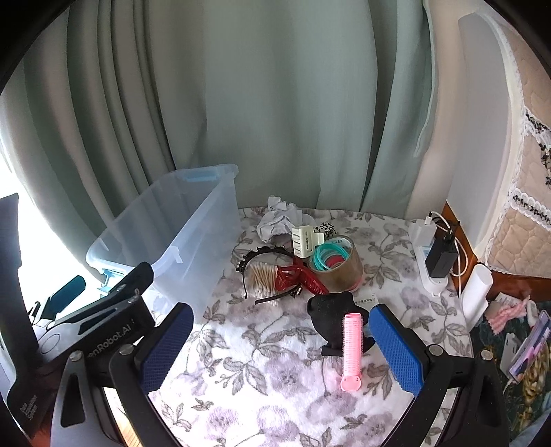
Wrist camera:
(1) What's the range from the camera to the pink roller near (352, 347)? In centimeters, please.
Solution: 22.6cm or so.
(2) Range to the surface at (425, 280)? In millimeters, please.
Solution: The surface at (425, 280) sits about 328mm away.
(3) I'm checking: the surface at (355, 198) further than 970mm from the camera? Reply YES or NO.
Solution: NO
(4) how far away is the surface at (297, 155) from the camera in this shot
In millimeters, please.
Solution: Depth: 435mm.
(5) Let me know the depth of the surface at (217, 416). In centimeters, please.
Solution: I'd estimate 21.2cm.
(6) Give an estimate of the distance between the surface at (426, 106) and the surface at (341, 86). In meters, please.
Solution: ~0.171m
